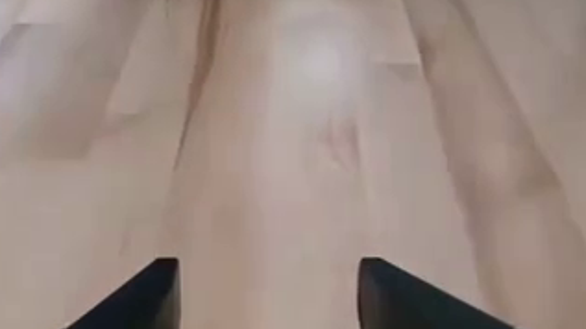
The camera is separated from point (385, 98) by 35.5 cm.
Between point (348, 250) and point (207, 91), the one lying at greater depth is point (207, 91).
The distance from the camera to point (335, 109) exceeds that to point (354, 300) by 10.4 cm.
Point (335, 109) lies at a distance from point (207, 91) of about 7.5 cm.
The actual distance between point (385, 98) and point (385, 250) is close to 12.0 cm.
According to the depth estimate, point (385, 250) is 26.2 cm from the camera.
